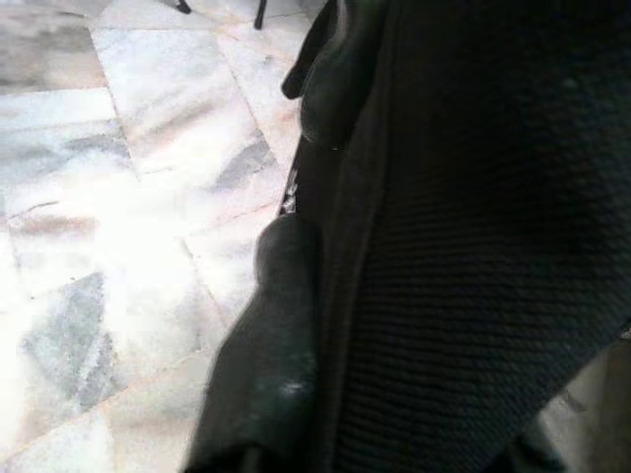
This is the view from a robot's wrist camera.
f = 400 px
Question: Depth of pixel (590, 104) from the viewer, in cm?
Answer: 6.2

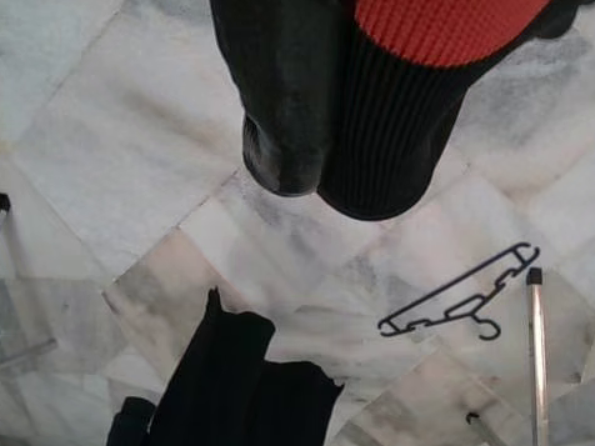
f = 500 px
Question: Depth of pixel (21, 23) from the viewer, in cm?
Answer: 82.8

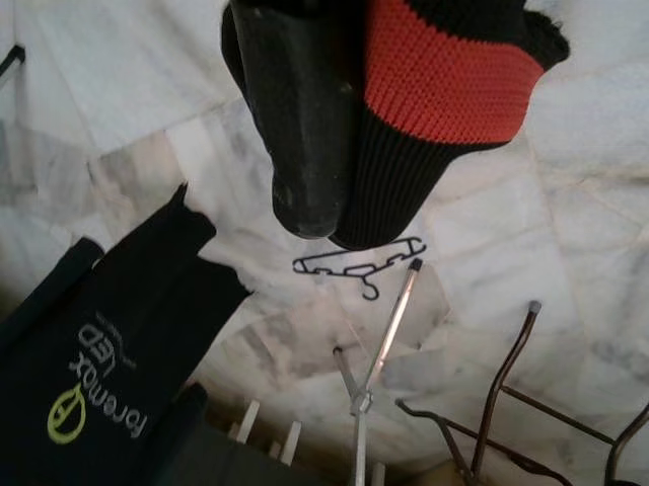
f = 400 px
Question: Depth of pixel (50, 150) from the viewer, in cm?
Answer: 107.2

